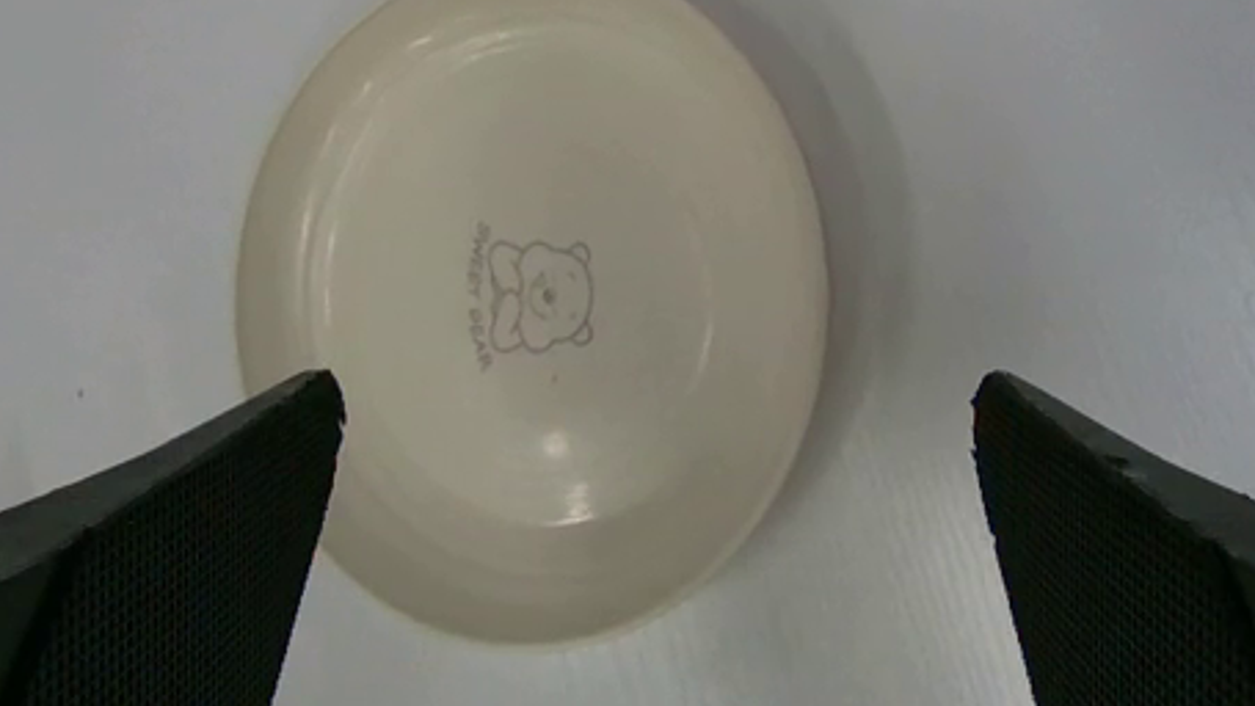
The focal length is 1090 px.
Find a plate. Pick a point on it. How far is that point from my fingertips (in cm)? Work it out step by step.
Where the fingertips would meet: at (648, 387), depth ~ 14.9 cm
Plate: at (346, 205), depth ~ 34.9 cm
Forward = object depth - fingertip depth = 34.9 - 14.9 = 20.0 cm
Right of the fingertips ~ -10.3 cm
Down from the fingertips ~ -3.2 cm
Distance = sqrt(forward**2 + right**2 + down**2) = sqrt(20.0**2 + (-10.3)**2 + (-3.2)**2) = 22.7 cm
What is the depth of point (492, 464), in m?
0.328
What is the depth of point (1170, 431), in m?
0.256
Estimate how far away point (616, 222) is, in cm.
31.3
